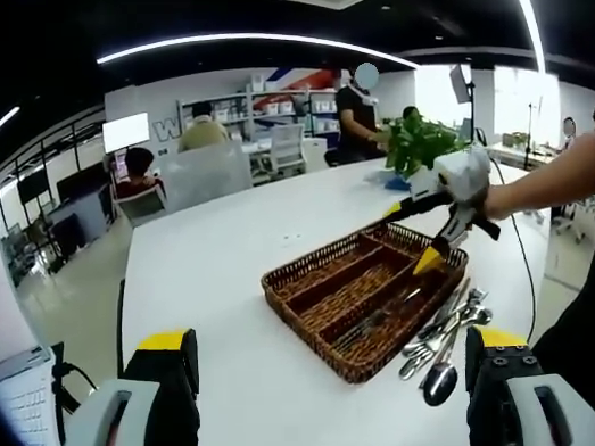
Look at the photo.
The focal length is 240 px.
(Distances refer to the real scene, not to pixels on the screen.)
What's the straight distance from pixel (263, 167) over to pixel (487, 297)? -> 3.04 m.
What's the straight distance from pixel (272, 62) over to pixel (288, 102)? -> 1.11 m.
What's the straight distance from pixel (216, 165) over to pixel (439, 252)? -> 1.10 m.
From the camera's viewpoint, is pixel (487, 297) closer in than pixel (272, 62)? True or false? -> True.
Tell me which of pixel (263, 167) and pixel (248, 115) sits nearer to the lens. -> Pixel (263, 167).
